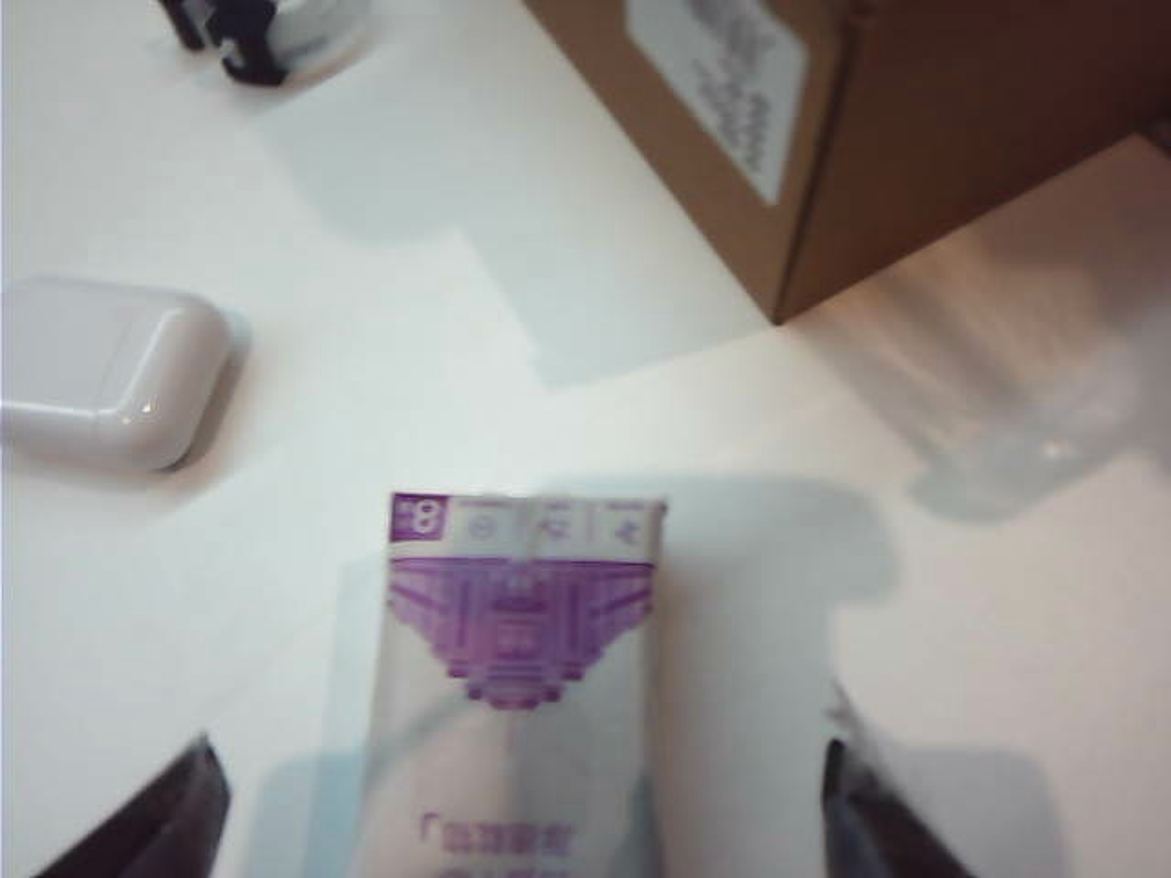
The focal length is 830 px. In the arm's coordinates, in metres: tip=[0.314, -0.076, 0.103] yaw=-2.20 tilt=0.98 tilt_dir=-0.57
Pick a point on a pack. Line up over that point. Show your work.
Pack: pixel (522, 679)
Going straight down, the gripper lands at: (564, 799)
Gap right in the image ≈ -0.008 m
Gap up in the image ≈ 0.018 m
Image right, in the arm's axes = (cos(yaw), sin(yaw)) = (cos(-2.20), sin(-2.20)) = (-0.589, -0.808)
Image up, in the arm's axes = (-sin(yaw), cos(yaw)) = (0.808, -0.589)
Move = gap right · image right + gap up · image up = -0.008 · (-0.589, -0.808) + 0.018 · (0.808, -0.589) = (0.019, -0.004) m
New position = tip + move = (0.314, -0.076) + (0.019, -0.004) = (0.333, -0.080) m
Length of the move = √(0.019² + (-0.004)²) = 0.019 m
Lined up already (within 0.02 m)? 0.019 < 0.02, so yes
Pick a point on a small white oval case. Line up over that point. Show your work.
Small white oval case: pixel (110, 375)
Going straight down, the gripper lands at: (564, 799)
Gap right in the image ≈ -0.103 m
Gap up in the image ≈ 0.083 m
Image right, in the arm's axes = (cos(yaw), sin(yaw)) = (cos(-2.20), sin(-2.20)) = (-0.589, -0.808)
Image up, in the arm's axes = (-sin(yaw), cos(yaw)) = (0.808, -0.589)
Move = gap right · image right + gap up · image up = -0.103 · (-0.589, -0.808) + 0.083 · (0.808, -0.589) = (0.128, 0.034) m
New position = tip + move = (0.314, -0.076) + (0.128, 0.034) = (0.442, -0.042) m
Length of the move = √(0.128² + 0.034²) = 0.132 m
Lined up already (within 0.02 m)? 0.132 ≥ 0.02, so no
